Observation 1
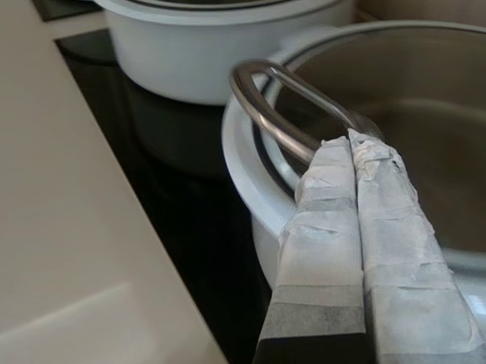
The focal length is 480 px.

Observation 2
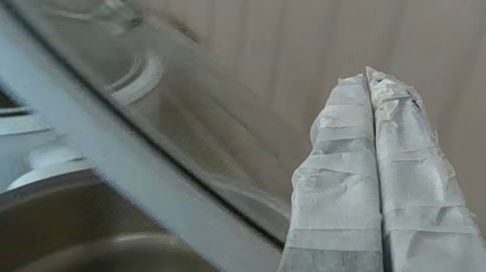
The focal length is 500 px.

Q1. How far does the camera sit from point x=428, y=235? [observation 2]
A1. ~0.075 m

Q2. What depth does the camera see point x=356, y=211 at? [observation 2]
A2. ~0.082 m

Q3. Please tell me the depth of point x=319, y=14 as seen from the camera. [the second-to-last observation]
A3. ~0.516 m

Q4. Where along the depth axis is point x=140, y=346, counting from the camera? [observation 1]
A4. ~0.339 m

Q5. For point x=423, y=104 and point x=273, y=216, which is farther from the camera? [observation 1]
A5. point x=423, y=104

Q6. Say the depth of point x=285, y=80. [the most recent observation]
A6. ~0.535 m

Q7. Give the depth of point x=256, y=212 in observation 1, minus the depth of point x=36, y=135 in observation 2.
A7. -0.221 m

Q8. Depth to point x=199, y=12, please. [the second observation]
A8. ~0.685 m

